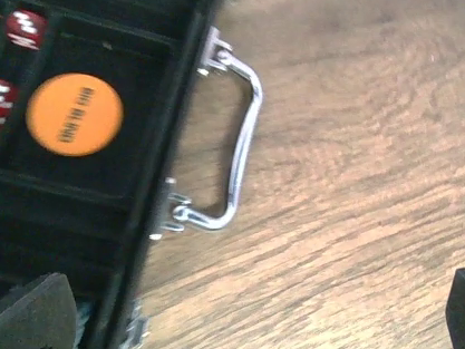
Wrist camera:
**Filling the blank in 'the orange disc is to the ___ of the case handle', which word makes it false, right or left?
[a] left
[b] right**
[b] right

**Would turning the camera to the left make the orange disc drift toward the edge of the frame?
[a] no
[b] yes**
[a] no

